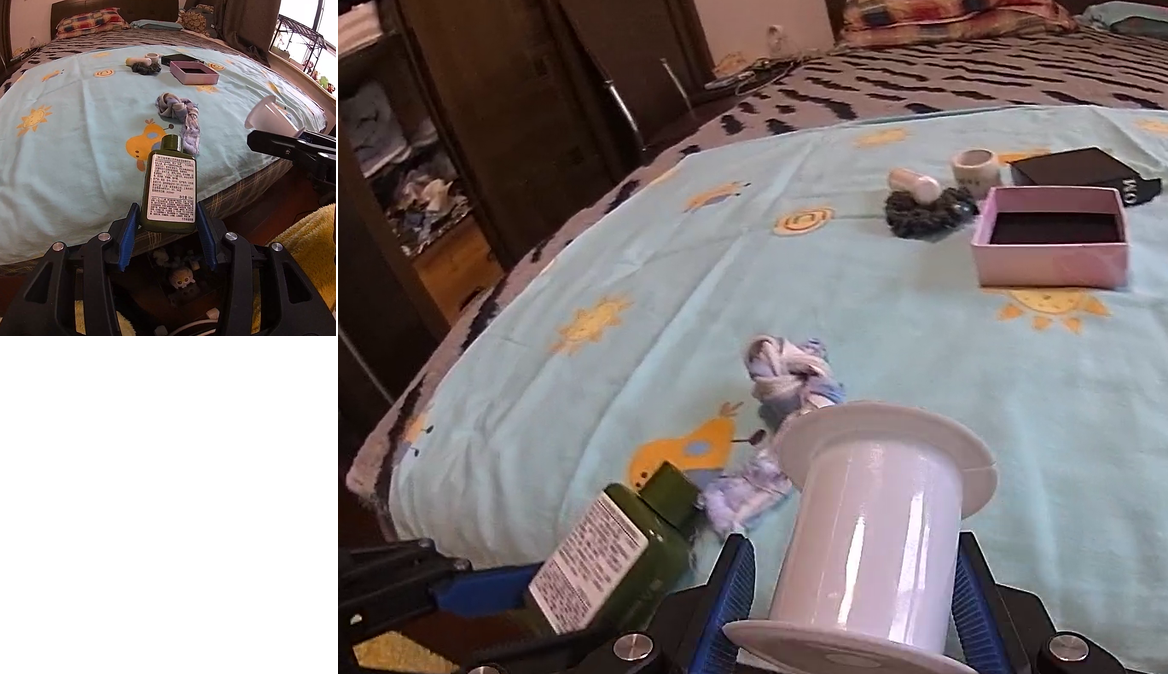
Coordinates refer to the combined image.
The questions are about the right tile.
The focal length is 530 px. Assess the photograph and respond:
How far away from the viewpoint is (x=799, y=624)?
2.79 inches

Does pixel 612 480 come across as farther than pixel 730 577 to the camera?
Yes

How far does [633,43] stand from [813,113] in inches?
47.30

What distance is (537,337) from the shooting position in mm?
375

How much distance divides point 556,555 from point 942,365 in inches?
6.61

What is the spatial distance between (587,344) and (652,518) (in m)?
0.189

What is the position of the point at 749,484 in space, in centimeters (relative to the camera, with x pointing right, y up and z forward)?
(-0.2, -5.3, 18.5)

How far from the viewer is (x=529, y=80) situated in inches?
50.90

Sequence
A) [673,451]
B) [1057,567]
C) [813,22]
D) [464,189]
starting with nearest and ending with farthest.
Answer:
[1057,567] → [673,451] → [464,189] → [813,22]

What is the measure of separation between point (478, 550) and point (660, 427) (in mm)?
131

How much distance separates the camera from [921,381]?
198 mm

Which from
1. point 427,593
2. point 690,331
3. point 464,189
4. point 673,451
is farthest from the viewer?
point 464,189

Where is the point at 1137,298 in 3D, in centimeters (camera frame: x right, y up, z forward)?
(17.0, 2.4, 19.2)

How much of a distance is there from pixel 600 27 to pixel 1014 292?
1.673m

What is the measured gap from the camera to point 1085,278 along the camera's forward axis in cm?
20.8

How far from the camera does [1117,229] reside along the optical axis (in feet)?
0.746

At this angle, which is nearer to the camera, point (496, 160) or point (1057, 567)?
point (1057, 567)

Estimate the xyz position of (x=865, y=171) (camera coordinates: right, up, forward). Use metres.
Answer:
(0.092, 0.145, 0.432)

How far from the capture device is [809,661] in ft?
0.257

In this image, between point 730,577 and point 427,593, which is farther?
point 427,593

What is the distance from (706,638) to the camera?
7.6 cm

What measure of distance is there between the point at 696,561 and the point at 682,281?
221 millimetres

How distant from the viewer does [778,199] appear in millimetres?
435
